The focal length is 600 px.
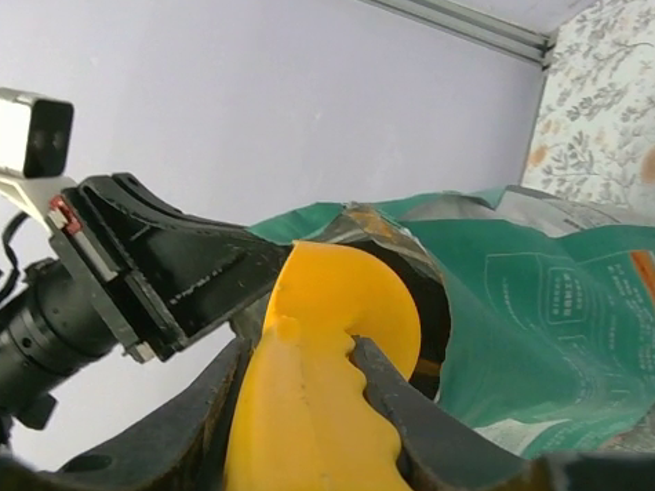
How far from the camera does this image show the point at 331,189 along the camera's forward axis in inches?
33.20

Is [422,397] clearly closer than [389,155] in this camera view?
Yes

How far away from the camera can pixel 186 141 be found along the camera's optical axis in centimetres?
80.6

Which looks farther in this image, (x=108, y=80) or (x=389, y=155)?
(x=389, y=155)

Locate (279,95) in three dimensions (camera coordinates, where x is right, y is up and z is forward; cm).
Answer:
(-6.8, 20.6, 83.4)

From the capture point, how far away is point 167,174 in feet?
2.620

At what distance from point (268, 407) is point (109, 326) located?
0.732ft

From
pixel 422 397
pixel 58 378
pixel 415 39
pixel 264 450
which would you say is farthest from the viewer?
pixel 415 39

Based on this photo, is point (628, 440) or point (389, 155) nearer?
point (628, 440)

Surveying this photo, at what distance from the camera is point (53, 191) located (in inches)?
12.18

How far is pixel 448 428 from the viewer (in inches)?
3.46

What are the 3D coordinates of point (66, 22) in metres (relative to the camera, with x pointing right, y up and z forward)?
(-0.343, 0.292, 0.782)

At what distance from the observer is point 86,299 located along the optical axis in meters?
0.303

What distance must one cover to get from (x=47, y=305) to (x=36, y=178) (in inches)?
2.62

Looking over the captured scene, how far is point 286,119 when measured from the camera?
83.5cm

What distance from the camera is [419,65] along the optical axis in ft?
2.884

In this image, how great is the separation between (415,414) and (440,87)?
84.3cm

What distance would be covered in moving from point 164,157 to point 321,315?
26.87 inches

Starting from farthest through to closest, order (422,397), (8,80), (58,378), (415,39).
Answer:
(415,39)
(8,80)
(58,378)
(422,397)

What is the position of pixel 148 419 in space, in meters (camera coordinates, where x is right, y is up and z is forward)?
(-0.028, -0.027, 0.091)

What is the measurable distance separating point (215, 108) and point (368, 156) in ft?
0.730

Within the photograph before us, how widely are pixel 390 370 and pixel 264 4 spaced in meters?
0.808

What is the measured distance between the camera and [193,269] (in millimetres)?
308
